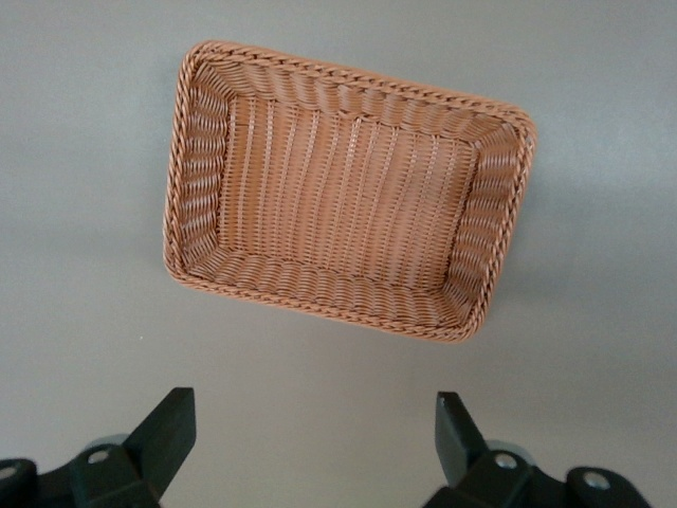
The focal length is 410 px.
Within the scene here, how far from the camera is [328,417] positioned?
539mm

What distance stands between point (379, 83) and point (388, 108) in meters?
0.04

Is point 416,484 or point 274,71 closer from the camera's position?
point 274,71

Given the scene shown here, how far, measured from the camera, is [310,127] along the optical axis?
44.2 cm

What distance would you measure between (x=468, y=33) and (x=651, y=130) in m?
0.22

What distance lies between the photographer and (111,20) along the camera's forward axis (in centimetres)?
42.6

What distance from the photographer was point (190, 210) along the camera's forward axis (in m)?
0.44

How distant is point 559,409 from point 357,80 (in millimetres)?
468

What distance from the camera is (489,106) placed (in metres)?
0.38

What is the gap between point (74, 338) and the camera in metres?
0.52

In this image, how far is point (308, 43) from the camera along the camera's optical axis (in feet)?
1.39

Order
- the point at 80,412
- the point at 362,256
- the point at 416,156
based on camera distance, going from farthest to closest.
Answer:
the point at 80,412, the point at 362,256, the point at 416,156

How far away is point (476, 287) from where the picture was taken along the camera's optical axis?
434 mm

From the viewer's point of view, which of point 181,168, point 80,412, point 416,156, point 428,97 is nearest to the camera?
point 428,97

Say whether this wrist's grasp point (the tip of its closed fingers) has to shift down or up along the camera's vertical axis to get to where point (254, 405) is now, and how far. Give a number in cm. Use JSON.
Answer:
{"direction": "down", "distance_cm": 13.2}

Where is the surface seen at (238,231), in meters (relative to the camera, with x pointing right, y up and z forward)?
(-0.119, 0.032, 0.474)

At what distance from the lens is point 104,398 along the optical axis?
54.5 cm

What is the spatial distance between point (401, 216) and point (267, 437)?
1.136 ft

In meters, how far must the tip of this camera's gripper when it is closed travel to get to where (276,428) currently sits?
0.42

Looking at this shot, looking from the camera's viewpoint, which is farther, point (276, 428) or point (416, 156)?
point (276, 428)

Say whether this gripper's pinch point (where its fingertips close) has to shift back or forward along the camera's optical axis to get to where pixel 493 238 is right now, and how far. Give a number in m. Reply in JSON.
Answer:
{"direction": "forward", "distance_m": 0.251}

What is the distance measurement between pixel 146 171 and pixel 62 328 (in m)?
0.24

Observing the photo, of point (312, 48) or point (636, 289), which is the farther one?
point (636, 289)

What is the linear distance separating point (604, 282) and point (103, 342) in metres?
0.62

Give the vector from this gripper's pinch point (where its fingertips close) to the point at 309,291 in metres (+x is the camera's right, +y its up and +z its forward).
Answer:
(-0.025, 0.026, 0.290)

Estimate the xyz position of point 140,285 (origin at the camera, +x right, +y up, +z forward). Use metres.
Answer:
(-0.248, -0.033, 0.502)

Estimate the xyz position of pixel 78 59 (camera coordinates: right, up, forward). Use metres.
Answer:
(-0.283, 0.214, 0.437)
